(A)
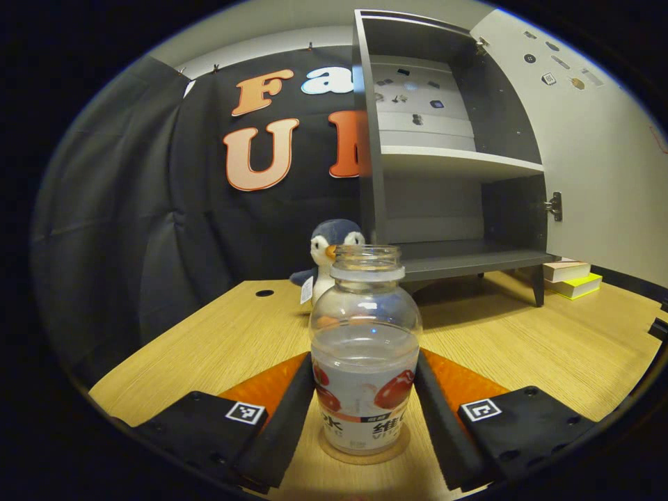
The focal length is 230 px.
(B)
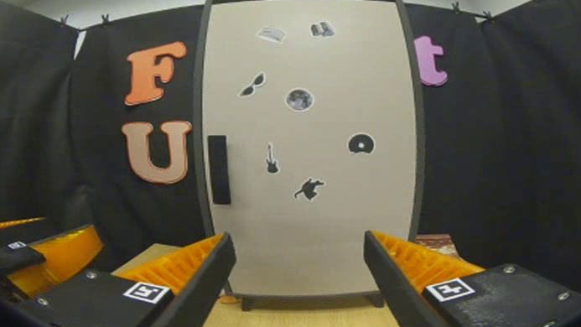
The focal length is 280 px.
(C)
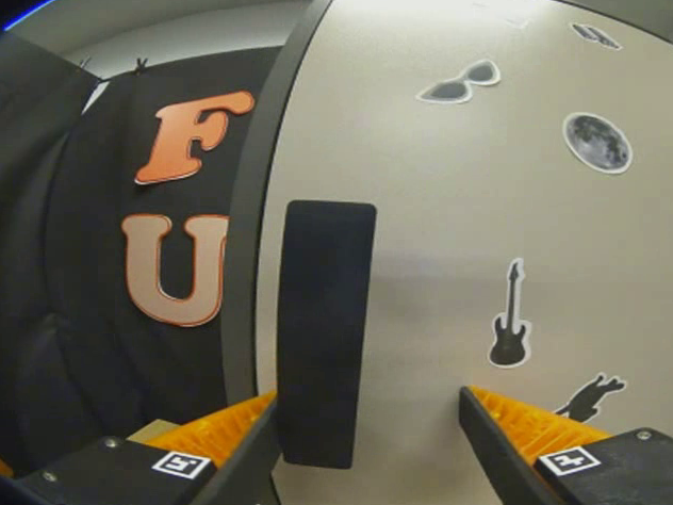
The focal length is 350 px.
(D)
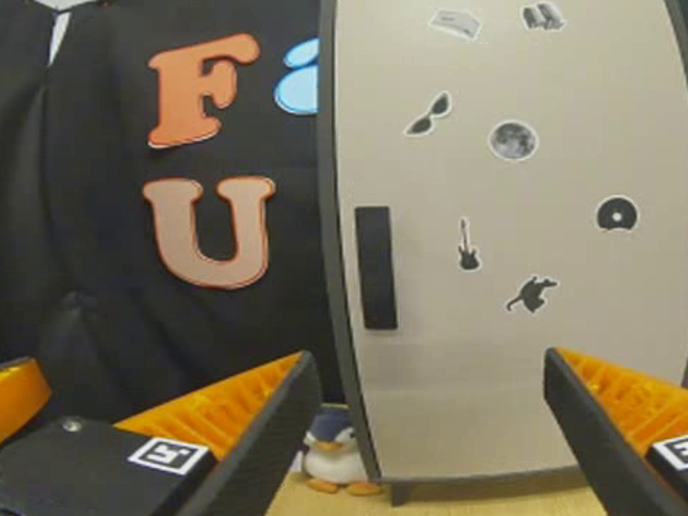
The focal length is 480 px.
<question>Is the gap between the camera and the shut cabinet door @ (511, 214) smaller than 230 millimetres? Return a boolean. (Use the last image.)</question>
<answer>False</answer>
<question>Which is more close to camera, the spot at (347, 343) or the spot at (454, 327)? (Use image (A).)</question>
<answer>It's the spot at (347, 343).</answer>
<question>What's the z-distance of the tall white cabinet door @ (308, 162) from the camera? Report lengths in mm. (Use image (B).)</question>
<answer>Depth: 442 millimetres.</answer>
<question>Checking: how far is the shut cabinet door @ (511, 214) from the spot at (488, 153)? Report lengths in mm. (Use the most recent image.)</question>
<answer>About 72 millimetres, straight-line.</answer>
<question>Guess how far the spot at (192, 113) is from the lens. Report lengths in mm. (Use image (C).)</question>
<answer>Maybe 934 millimetres.</answer>
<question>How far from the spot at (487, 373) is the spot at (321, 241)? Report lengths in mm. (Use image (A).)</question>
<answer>Around 345 millimetres.</answer>
